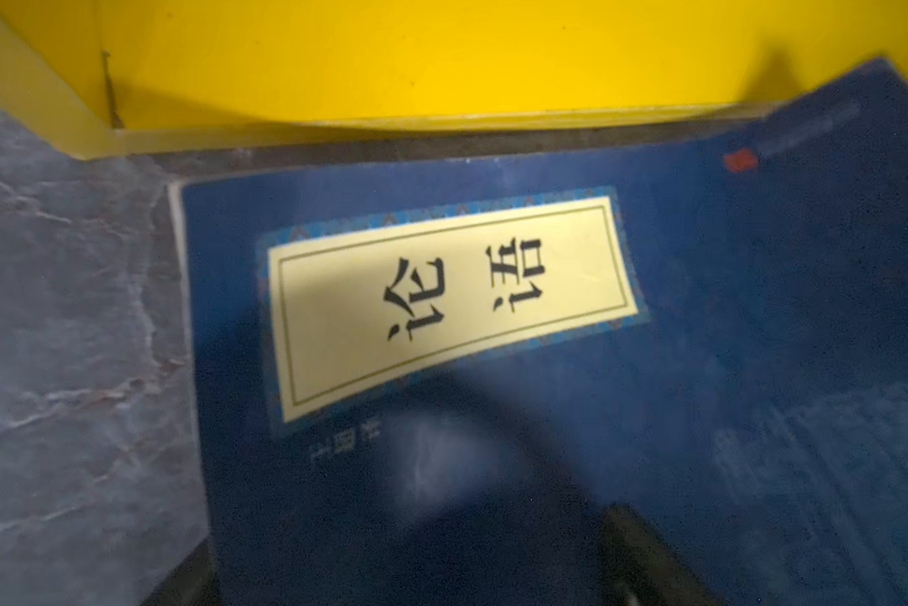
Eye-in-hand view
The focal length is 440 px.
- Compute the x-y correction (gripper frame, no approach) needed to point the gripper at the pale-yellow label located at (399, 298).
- 0.004 metres left, 0.045 metres up
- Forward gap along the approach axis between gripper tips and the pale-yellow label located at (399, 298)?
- approx. 0.018 metres
